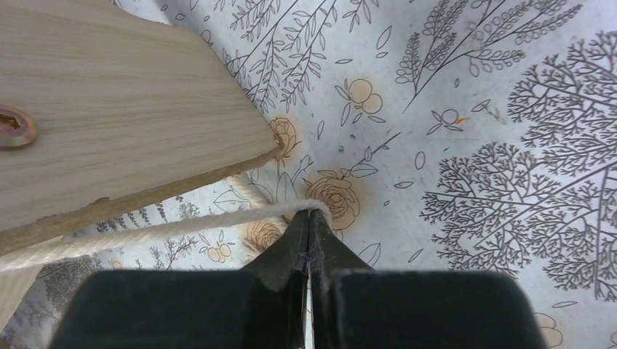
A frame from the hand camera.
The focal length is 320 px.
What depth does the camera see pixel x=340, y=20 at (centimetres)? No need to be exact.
13 cm
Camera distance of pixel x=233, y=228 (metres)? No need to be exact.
0.18 m
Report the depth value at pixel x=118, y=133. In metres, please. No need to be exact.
0.09 m
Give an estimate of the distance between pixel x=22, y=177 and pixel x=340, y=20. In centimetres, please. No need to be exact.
12 cm
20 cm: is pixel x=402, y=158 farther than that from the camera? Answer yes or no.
no
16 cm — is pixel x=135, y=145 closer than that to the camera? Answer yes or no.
yes
